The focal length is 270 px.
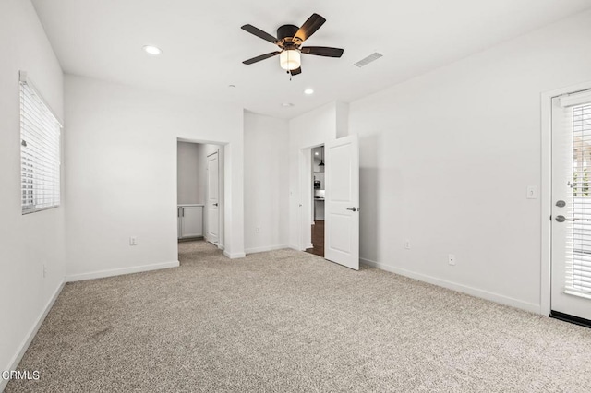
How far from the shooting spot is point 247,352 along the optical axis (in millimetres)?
1980

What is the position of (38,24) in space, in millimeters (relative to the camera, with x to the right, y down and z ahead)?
(-2308, -1545, 2463)

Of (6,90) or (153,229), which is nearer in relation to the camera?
(6,90)

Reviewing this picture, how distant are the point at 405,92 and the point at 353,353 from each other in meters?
3.38

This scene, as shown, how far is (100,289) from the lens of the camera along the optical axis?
3334 millimetres

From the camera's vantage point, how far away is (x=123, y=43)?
9.43ft

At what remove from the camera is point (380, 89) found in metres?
4.18

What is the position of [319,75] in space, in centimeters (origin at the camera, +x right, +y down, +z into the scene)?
(31, -161, 365)

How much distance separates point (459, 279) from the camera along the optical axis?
10.7 feet

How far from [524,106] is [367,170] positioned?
2.07 m

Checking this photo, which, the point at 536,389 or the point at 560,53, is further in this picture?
the point at 560,53

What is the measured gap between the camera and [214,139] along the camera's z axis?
4.73 metres

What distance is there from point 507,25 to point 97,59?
435cm

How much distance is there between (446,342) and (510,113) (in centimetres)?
236

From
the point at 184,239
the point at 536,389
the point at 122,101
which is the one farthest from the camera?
the point at 184,239

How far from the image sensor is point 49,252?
2803mm

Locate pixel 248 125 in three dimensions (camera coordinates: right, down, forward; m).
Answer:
(-0.91, -1.38, 5.35)

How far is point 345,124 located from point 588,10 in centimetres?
293

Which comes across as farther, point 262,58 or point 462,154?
point 462,154

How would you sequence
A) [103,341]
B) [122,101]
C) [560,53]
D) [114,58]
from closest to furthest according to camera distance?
[103,341]
[560,53]
[114,58]
[122,101]

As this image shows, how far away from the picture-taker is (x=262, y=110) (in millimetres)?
5176

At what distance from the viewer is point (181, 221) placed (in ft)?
21.9

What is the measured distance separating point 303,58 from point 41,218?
3109 millimetres
